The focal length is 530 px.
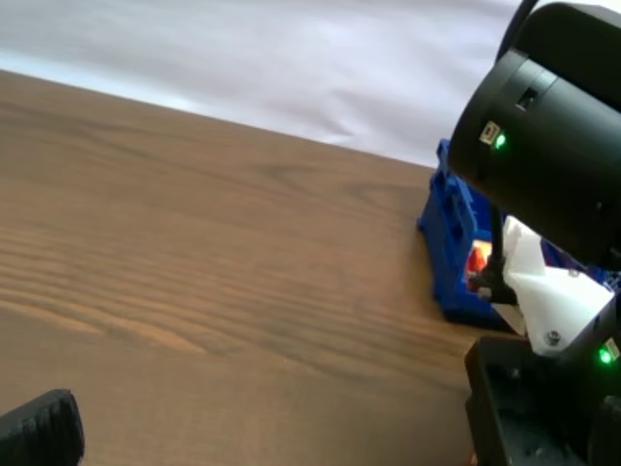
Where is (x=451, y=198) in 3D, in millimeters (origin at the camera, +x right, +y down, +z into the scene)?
(114, -27, 422)

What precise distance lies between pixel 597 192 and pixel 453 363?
239 millimetres

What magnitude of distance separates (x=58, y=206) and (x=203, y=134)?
0.192 metres

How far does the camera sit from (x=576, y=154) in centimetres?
14.0

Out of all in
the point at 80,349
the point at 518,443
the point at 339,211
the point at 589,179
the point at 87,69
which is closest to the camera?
the point at 589,179

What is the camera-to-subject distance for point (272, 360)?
32.6 centimetres

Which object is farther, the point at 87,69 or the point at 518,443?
the point at 87,69

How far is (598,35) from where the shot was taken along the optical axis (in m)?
0.140

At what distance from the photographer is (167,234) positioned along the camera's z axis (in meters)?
0.409

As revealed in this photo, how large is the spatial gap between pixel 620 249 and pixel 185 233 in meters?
0.329

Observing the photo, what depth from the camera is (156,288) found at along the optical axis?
357 mm

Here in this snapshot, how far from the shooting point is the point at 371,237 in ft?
1.523

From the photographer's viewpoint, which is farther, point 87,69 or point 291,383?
point 87,69

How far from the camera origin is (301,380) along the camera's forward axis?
317 millimetres

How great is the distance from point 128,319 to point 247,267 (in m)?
0.097

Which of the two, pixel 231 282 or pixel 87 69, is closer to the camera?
pixel 231 282

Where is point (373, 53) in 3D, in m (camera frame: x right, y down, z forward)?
(0.065, -0.186, 0.546)

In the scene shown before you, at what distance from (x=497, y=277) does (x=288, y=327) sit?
149 millimetres

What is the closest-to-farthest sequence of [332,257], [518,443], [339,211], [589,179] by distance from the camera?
[589,179], [518,443], [332,257], [339,211]

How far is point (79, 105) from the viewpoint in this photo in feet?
1.846

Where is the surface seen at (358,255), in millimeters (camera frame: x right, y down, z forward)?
(40, 19, 438)

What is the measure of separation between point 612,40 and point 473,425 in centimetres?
15.0

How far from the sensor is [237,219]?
0.446 m
